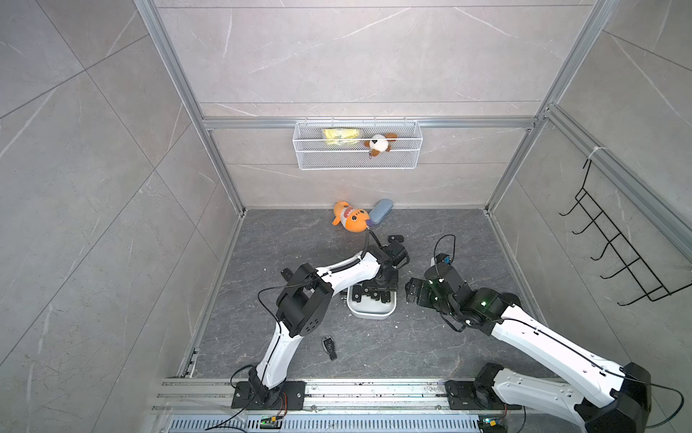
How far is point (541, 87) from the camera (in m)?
0.866
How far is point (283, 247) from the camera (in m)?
1.094
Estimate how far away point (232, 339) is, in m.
0.857
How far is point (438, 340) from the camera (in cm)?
85.1
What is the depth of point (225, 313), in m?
0.917
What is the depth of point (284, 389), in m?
0.760
